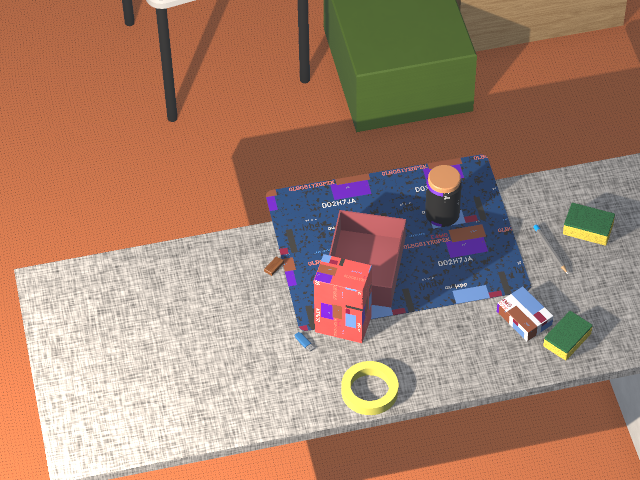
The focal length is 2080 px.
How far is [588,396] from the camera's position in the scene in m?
5.017

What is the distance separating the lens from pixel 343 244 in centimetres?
425.8

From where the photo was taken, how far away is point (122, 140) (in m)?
5.535

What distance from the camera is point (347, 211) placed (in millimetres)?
4231

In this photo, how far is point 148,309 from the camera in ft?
13.677

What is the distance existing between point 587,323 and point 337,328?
493 millimetres

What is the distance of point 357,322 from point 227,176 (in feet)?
4.821

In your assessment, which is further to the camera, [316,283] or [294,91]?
[294,91]

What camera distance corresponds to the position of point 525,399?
5014 mm

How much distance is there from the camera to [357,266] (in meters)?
4.010

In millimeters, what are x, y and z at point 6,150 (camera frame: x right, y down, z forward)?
(-833, -238, 5519)

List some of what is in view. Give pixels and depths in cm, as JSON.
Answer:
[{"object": "box", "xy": [342, 298], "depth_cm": 400.9}]

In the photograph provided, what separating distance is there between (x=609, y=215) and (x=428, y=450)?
3.061 ft

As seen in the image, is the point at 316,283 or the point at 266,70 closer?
the point at 316,283

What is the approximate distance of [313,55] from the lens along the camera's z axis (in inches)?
225.01

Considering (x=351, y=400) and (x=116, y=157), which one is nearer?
(x=351, y=400)

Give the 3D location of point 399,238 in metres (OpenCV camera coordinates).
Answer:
(0.163, -0.003, 4.265)

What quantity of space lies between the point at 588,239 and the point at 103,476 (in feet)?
3.627
